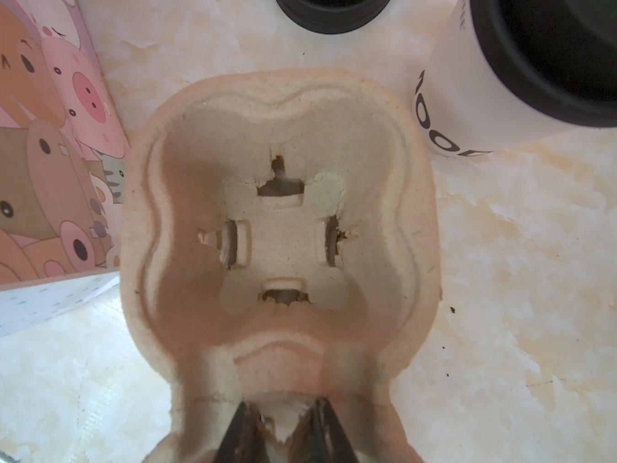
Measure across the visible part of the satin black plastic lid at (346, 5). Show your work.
Physical span ≈ 6.8 cm
Edge pixels: (279, 5), (385, 5)
Apparent span = 385 − 279 = 106 px
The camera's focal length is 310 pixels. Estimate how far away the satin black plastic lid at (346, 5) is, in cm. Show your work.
Distance from the camera = focal length × physical span ÷ apparent span = 310 × 6.8 ÷ 106 = 19.9 cm
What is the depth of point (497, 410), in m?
0.203
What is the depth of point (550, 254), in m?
0.200
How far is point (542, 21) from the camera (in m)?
0.089
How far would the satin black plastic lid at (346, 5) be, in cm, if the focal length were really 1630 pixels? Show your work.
Distance from the camera = focal length × physical span ÷ apparent span = 1630 × 6.8 ÷ 106 = 104.6 cm
